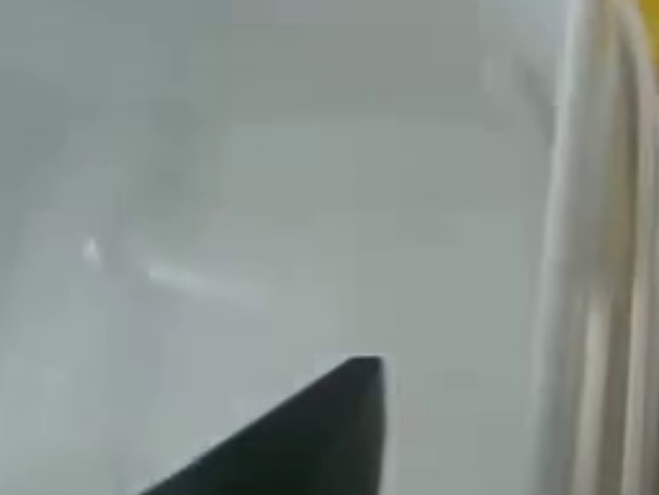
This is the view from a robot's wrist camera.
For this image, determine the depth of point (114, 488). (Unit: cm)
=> 23.6 centimeters.
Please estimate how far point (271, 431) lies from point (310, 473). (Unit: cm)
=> 0.9 centimeters.
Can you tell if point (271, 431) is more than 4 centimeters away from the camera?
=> Yep.
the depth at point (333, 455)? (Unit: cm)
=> 8.2 centimeters.
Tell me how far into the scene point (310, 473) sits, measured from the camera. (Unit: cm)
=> 7.6 centimeters.
